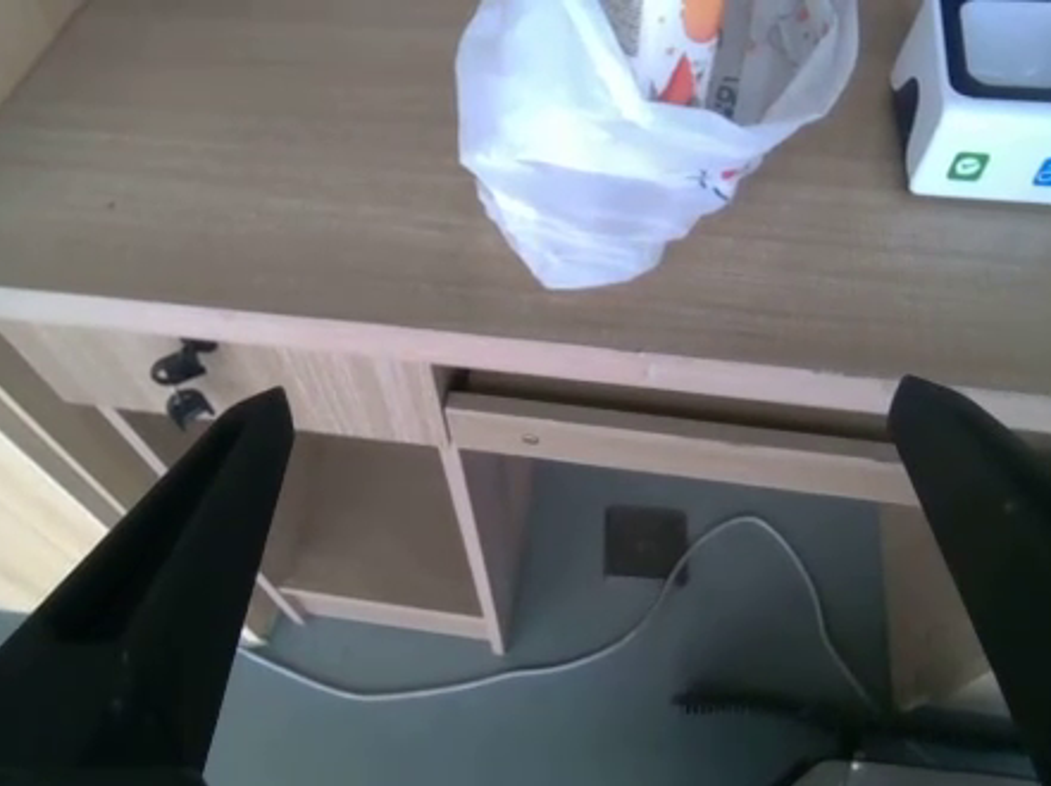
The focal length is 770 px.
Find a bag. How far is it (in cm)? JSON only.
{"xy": [585, 165], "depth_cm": 35.1}
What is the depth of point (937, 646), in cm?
84.5
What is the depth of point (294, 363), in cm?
48.3
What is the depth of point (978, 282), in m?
0.42
